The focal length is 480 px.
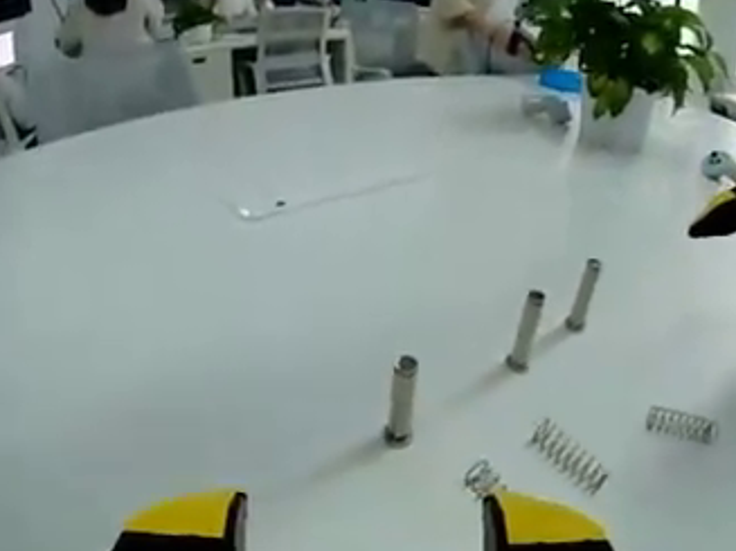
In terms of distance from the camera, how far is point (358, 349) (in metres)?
0.32

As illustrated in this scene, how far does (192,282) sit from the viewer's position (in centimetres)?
39.0

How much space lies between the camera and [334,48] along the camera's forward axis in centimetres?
291.0

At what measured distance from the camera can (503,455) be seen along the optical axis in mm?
248

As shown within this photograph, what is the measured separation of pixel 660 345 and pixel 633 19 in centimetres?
62.3

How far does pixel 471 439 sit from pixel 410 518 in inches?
2.49

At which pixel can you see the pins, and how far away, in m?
(401, 401), 0.237 m

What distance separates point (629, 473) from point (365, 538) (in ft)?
0.51

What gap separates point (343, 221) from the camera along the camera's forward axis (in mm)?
490

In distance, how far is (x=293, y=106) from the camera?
0.94m

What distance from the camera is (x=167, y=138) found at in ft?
2.53

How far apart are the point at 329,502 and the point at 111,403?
15.8 cm

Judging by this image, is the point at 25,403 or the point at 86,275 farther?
the point at 86,275

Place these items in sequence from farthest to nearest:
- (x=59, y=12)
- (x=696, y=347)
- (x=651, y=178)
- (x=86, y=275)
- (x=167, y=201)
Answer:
(x=59, y=12) > (x=651, y=178) > (x=167, y=201) > (x=86, y=275) > (x=696, y=347)

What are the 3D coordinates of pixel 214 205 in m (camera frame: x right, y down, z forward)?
(-0.175, -0.080, 0.520)

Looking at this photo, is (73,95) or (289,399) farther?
(73,95)

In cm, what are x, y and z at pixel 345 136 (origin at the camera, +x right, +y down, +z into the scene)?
(-3.7, -22.8, 75.5)

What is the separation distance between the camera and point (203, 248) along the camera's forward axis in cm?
43.8
